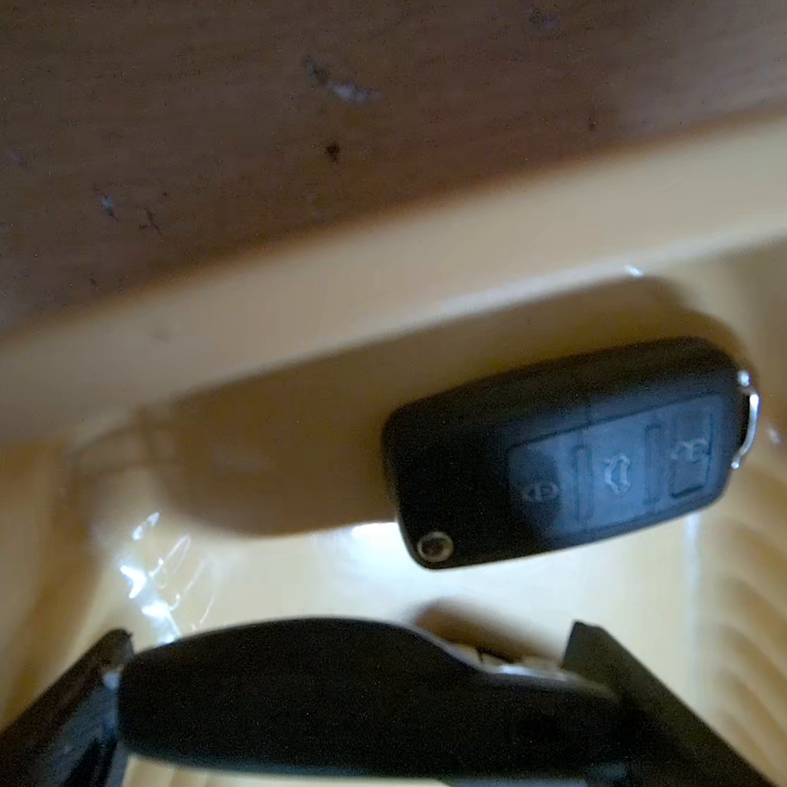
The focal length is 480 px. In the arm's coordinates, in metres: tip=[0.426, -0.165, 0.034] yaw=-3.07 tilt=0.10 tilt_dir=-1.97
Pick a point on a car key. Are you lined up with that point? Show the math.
Car key: pixel (369, 693)
Spot straight below the gripper: (340, 570)
Offset right in the picture ≈ 0.002 m
Offset up in the picture ≈ 0.017 m (measured in the arm's xy plane; from this camera angle, the point appears below the landing spot)
Picture right, in the arm's axes = (cos(yaw), sin(yaw)) = (cos(-3.07), sin(-3.07)) = (-0.997, -0.072)
Picture up, in the arm's axes = (-sin(yaw), cos(yaw)) = (0.072, -0.997)
Move = offset right × picture right + offset up × picture up = 0.002 × (-0.997, -0.072) + 0.017 × (0.072, -0.997) = (-0.001, -0.017) m
Target = tip + move = (0.426, -0.165) + (-0.001, -0.017) = (0.425, -0.182) m
Distance to move = √((-0.001)² + (-0.017)²) = 0.017 m
Lined up (within 0.02 m)? 0.017 < 0.02, so yes
